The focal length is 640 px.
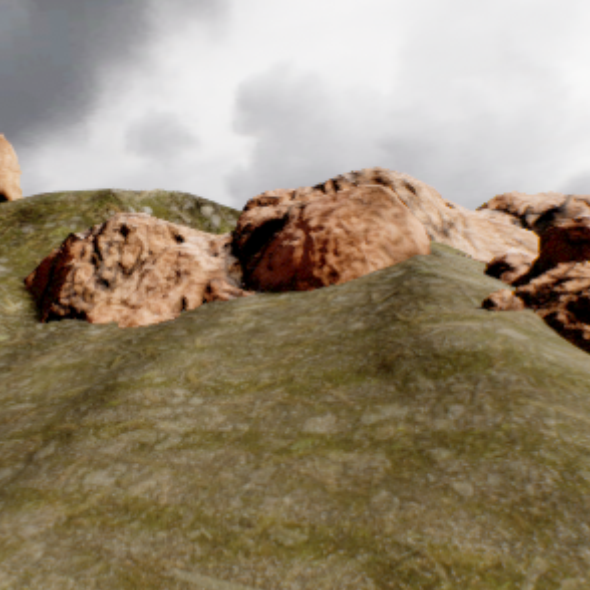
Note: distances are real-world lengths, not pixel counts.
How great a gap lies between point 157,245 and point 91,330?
863 centimetres

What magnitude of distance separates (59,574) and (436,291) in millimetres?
16778

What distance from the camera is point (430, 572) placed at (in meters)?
11.2

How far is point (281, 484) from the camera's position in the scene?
13.8 metres

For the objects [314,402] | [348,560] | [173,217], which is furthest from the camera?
[173,217]

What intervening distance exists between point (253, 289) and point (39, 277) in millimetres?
15394

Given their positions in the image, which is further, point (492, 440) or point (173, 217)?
point (173, 217)

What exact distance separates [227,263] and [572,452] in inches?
936

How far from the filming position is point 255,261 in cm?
3526

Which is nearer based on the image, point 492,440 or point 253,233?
point 492,440

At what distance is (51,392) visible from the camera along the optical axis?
22.0 metres

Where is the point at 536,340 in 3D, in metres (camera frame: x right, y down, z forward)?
(6.35, 1.14, 18.93)

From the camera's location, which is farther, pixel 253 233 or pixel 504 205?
pixel 504 205

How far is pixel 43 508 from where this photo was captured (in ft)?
43.8

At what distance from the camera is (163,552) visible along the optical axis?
1183cm

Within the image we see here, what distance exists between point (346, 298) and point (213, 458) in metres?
12.4

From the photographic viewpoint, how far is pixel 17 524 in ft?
42.0

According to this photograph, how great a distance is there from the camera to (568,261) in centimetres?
2842

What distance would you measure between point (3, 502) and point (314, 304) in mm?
15343

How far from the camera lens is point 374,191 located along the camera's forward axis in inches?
1288

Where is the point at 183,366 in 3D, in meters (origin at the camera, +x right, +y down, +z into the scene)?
(-3.81, 2.34, 21.30)

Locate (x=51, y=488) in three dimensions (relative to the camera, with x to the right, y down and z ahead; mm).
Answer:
(-5581, 4382, 14267)

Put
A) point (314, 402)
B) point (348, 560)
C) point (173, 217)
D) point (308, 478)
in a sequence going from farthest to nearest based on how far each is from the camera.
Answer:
point (173, 217)
point (314, 402)
point (308, 478)
point (348, 560)
